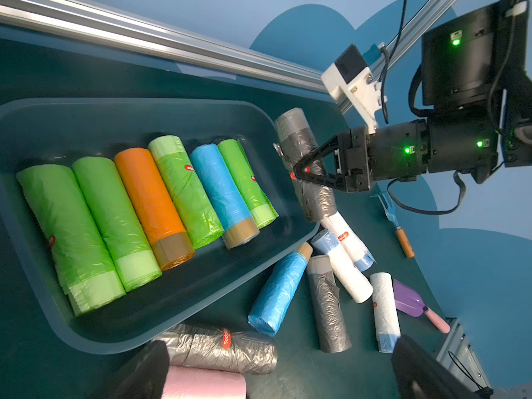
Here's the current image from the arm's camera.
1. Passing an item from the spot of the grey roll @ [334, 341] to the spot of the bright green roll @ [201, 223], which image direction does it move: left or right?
left
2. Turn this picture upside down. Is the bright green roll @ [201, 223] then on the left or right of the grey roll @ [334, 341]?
right
